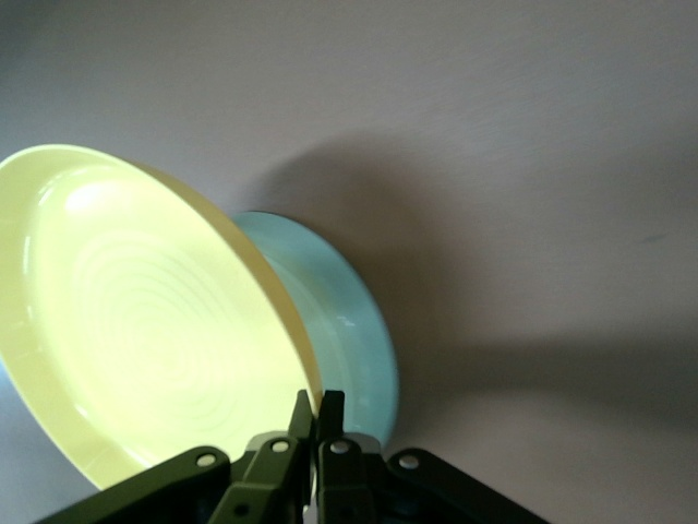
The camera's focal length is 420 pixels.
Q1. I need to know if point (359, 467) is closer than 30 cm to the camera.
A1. Yes.

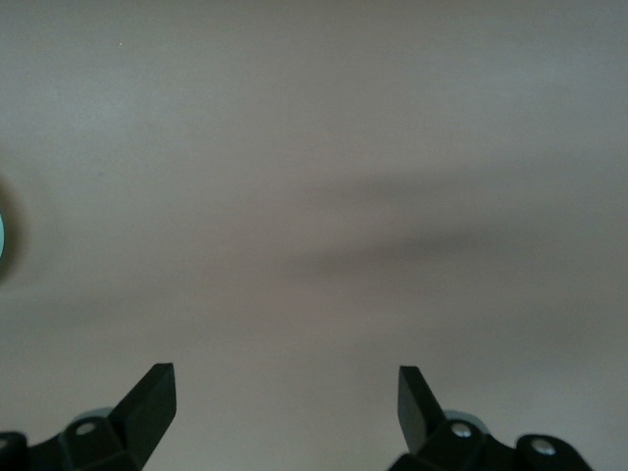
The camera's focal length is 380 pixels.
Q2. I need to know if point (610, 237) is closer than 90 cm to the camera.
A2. Yes.

